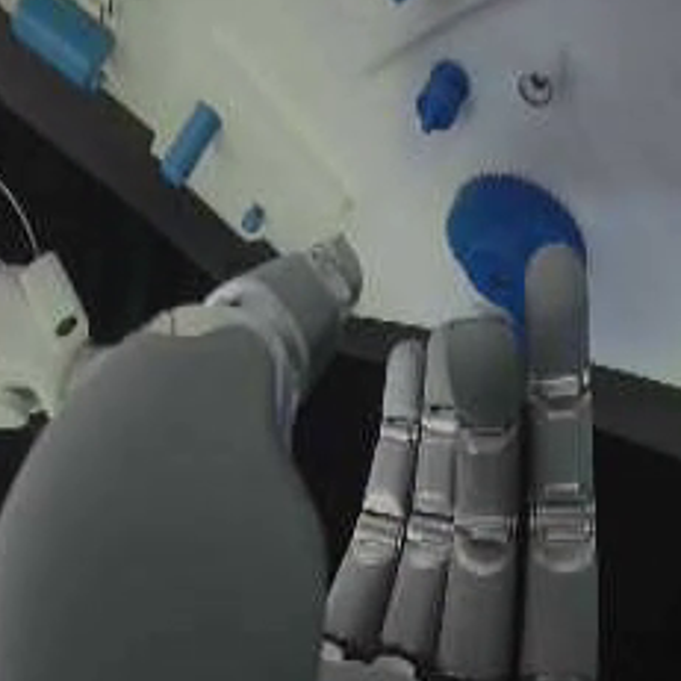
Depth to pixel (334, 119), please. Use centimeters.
17.8 cm
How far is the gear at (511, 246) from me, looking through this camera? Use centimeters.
14.6 cm
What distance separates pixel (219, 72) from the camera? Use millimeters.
190 mm
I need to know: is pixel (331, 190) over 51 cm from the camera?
no
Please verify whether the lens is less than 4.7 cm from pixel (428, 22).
no
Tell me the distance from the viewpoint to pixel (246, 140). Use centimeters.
22.8 cm
